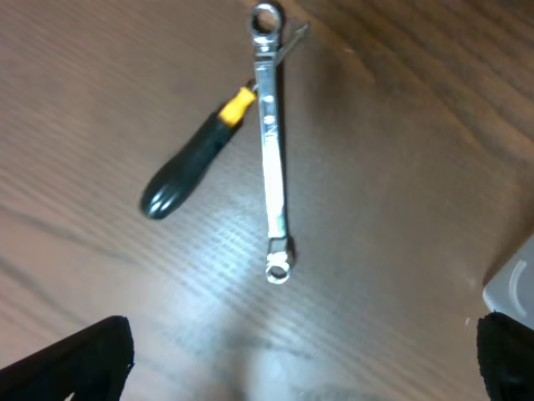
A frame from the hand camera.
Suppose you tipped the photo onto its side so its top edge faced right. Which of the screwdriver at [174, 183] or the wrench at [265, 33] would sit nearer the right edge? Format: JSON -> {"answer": "the wrench"}
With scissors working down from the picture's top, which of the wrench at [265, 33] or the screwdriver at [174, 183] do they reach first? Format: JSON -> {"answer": "the wrench"}
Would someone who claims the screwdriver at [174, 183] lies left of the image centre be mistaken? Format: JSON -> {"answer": "no"}
